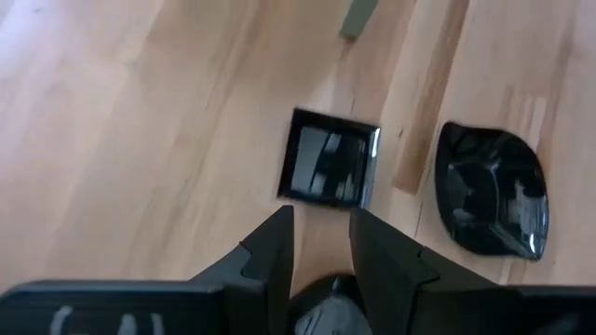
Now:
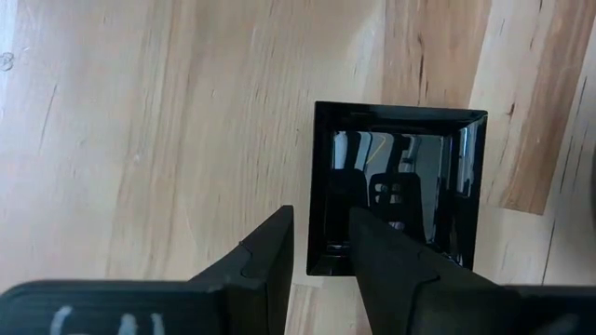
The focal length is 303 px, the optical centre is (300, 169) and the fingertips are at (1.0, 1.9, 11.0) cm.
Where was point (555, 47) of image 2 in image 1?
[425, 100]
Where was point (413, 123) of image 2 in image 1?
[343, 128]
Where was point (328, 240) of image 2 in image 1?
[291, 183]
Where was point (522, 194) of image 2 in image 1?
[405, 181]
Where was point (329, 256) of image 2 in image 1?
[292, 192]
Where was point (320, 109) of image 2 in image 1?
[296, 113]
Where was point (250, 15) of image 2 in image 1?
[264, 68]
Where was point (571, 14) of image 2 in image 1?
[437, 74]
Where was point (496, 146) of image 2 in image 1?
[391, 152]
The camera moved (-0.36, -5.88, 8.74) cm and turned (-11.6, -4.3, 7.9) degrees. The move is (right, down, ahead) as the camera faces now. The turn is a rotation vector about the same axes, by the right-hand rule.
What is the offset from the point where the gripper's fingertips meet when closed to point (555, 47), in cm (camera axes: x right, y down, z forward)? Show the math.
In image 1: (425, 100)
Lens distortion: small
With the camera's turn undone = (425, 100) rotated by (11.6, 4.3, -7.9) degrees = (447, 7)
Parallax in x = 447 - 555 = -108 px
Pixels from centre = 447 - 300 = 147 px
Depth = (focal length · move right - pixels from centre · move ahead) / parallax = (303 · (-0.36) - 147 · 8.74) / (-108) = (-109.08 - 1284.78) / (-108) = -1393.86 / (-108) = 12.9 cm
Right of the camera ≈ 11.0 cm
Down from the camera ≈ -5.3 cm
From the fingertips = (right, down, depth) - fingertips = (11.0, -5.3, 12.9) - (1.0, 1.9, 11.0) = (10.0, -7.2, 1.9) cm
Would the fingertips close on that exact spot? no
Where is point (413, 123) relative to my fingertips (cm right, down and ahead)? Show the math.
In image 1: (343, 128)
Lens distortion: small
With the camera's turn undone = (343, 128) rotated by (11.6, 4.3, -7.9) degrees = (358, 54)
Parallax in y = 54 - 123 = -69 px
Pixels from centre = 54 - 169 = -115 px
Depth = (focal length · move down - pixels from centre · move ahead) / parallax = (303 · (-5.88) - (-115) · 8.74) / (-69) = (-1781.64 - (-1005.1)) / (-69) = -776.54 / (-69) = 11.3 cm
Right of the camera = (x - centre x) · depth / focal length = (413 - 300) · 11.3 / 303 = 4.2 cm
Down from the camera = (y - centre y) · depth / focal length = (123 - 169) · 11.3 / 303 = -1.7 cm
From the fingertips = (right, down, depth) - fingertips = (4.2, -1.7, 11.3) - (1.0, 1.9, 11.0) = (3.2, -3.6, 0.3) cm
Would the fingertips close on that exact spot? no
